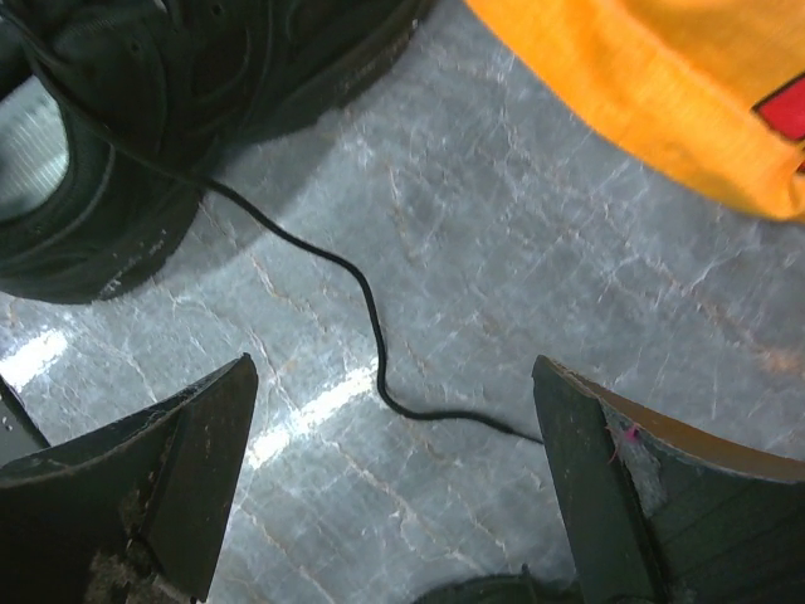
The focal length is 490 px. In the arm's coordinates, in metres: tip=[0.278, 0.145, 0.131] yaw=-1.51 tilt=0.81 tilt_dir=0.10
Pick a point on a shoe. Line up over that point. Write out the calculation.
Shoe: pixel (183, 78)
Where the gripper would land: (406, 328)
Offset right in the picture ≈ -0.074 m
Offset up in the picture ≈ 0.099 m
Picture right, in the arm's axes = (cos(yaw), sin(yaw)) = (cos(-1.51), sin(-1.51)) = (0.061, -0.998)
Picture up, in the arm's axes = (-sin(yaw), cos(yaw)) = (0.998, 0.061)
Move = offset right · picture right + offset up · picture up = -0.074 · (0.061, -0.998) + 0.099 · (0.998, 0.061) = (0.094, 0.080) m
Target = tip + move = (0.278, 0.145) + (0.094, 0.080) = (0.372, 0.225) m
Length of the move = √(0.094² + 0.080²) = 0.123 m
Lined up already (within 0.02 m)? 0.123 ≥ 0.02, so no
